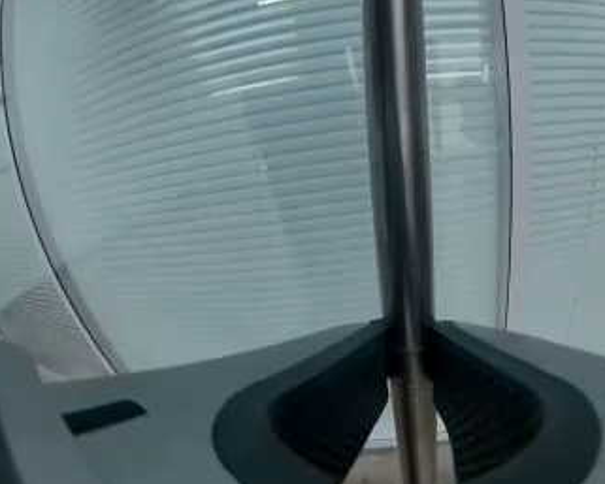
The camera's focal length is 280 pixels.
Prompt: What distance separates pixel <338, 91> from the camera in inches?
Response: 14.8

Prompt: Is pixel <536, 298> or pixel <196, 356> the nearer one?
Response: pixel <536, 298>

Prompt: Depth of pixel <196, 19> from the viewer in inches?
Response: 14.8

